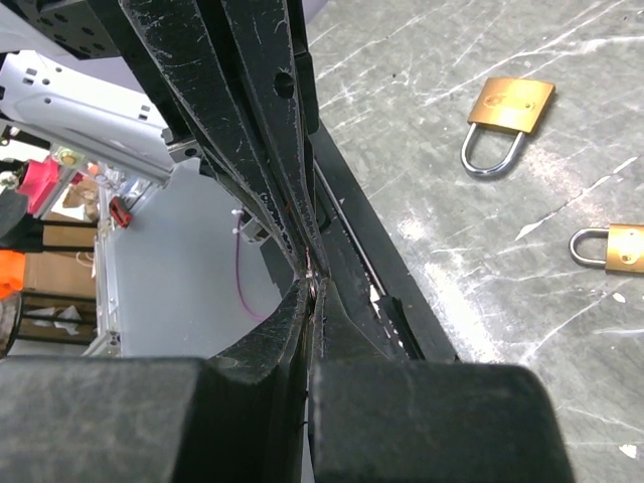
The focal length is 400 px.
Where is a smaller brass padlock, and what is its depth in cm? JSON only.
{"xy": [625, 246], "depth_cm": 29.7}
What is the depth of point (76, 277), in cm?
212.3
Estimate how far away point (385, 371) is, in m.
0.033
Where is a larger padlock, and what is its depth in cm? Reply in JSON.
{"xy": [510, 105], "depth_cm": 38.1}
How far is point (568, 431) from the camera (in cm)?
29.6
